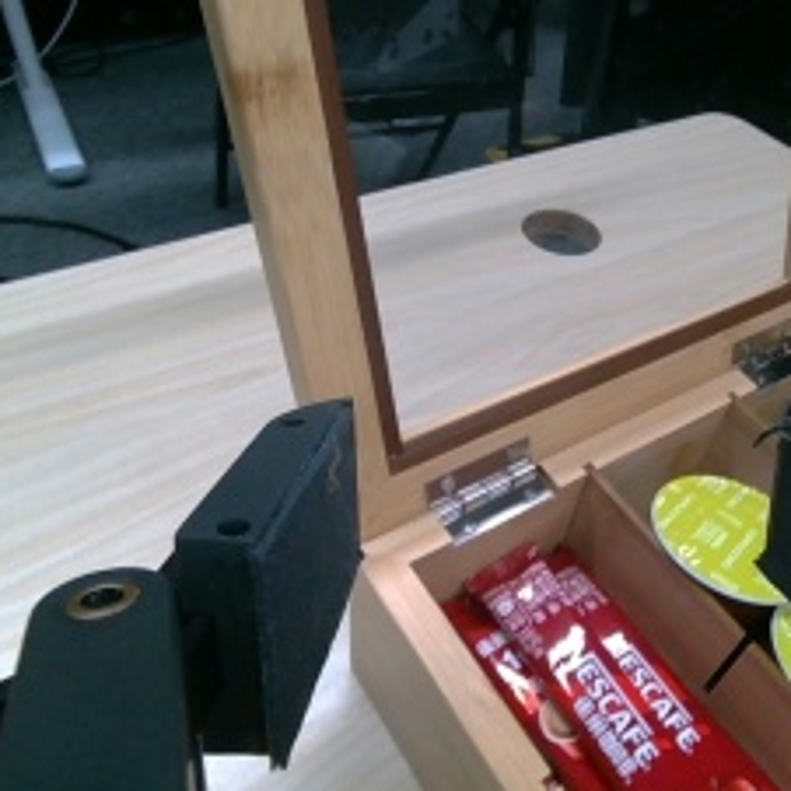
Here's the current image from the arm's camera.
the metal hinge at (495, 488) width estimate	2 cm
